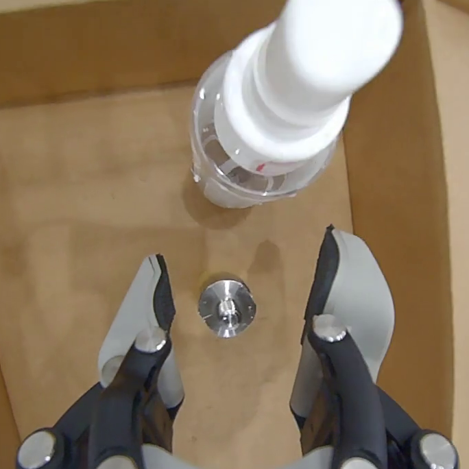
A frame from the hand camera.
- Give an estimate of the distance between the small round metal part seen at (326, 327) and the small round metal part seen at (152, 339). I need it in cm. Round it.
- 5 centimeters
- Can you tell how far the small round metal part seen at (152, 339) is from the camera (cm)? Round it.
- 9 centimeters
